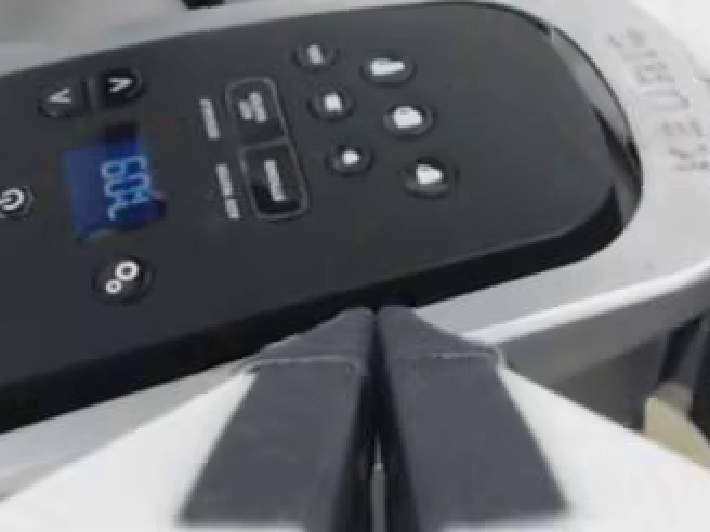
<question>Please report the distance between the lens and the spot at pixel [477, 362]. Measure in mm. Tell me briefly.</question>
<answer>Looks like 102 mm.</answer>
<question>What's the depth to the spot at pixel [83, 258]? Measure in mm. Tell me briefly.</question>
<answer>Looks like 252 mm.</answer>
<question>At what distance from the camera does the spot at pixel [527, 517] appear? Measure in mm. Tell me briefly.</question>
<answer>The depth is 72 mm.</answer>
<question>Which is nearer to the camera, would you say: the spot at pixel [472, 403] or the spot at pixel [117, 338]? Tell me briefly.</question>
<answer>That would be the spot at pixel [472, 403].</answer>
